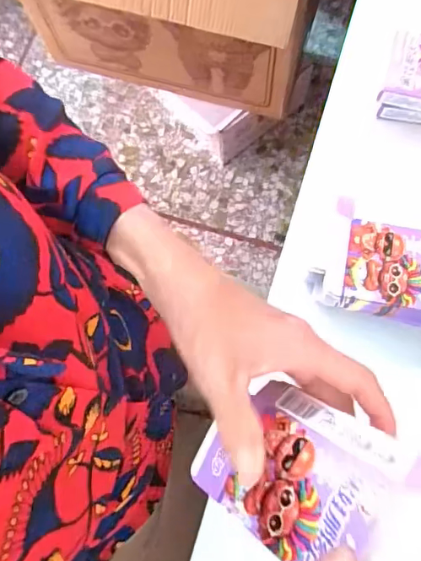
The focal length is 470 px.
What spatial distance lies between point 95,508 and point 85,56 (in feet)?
2.998

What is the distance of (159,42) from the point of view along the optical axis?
88.0 cm

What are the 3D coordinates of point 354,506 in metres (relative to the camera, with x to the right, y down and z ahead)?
(0.068, 0.107, 0.217)

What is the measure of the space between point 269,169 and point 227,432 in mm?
988

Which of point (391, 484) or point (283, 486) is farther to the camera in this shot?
point (283, 486)

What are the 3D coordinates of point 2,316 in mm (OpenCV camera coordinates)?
(-99, 18, 229)

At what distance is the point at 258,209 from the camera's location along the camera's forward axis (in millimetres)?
1110

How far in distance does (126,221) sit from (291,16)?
0.497 metres

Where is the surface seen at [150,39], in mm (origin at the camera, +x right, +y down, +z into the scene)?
(-107, -435, 875)

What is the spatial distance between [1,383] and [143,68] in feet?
2.875

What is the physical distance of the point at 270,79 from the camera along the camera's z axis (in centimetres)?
89.9

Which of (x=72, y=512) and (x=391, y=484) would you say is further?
(x=72, y=512)

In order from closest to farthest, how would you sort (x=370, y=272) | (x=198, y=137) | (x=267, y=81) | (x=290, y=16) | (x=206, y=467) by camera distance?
(x=206, y=467) < (x=370, y=272) < (x=290, y=16) < (x=267, y=81) < (x=198, y=137)

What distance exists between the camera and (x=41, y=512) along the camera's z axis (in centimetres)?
27.1

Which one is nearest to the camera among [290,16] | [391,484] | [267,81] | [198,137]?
[391,484]

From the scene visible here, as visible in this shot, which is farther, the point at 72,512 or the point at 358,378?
the point at 72,512

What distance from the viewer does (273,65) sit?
85.9 centimetres

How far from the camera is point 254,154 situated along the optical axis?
1144 millimetres

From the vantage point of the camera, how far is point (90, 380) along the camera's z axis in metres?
0.292

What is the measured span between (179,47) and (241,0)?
270mm

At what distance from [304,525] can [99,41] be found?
933mm

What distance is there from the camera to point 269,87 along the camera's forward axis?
92.1 centimetres

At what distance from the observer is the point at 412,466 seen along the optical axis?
21.3 centimetres
